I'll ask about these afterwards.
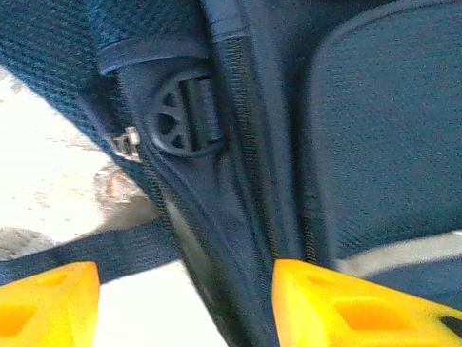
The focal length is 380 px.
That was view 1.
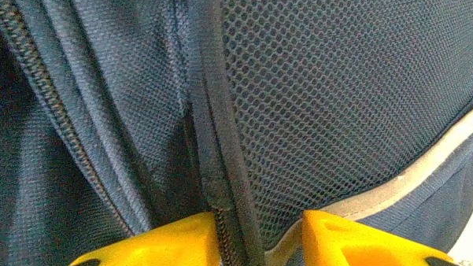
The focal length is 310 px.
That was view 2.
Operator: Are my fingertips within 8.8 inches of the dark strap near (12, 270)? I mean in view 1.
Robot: Yes
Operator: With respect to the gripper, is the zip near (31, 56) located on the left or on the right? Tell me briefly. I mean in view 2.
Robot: The side of the gripper that the zip near (31, 56) is on is the left.
